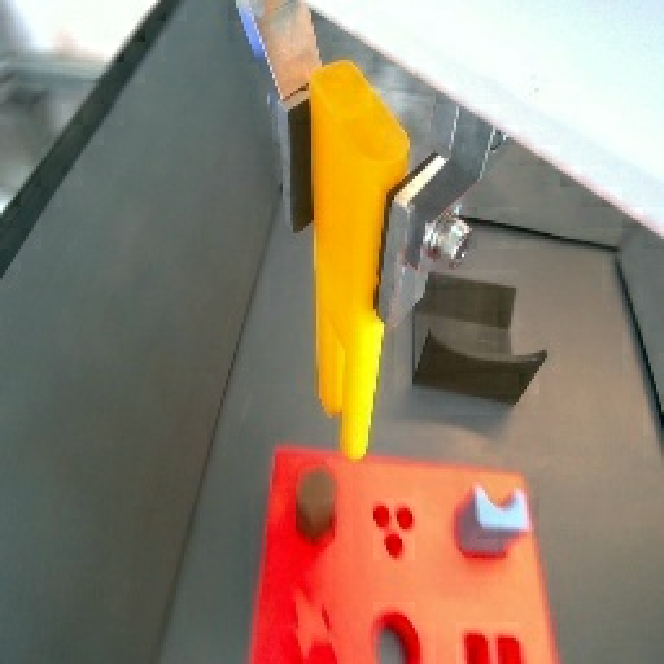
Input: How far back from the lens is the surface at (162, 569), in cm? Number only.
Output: 35.1
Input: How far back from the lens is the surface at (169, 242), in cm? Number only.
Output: 42.6
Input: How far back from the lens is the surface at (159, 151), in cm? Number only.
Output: 43.9
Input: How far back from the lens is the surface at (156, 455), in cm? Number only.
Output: 36.8
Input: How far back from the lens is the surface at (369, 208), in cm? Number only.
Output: 11.4
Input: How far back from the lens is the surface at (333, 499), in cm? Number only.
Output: 30.2
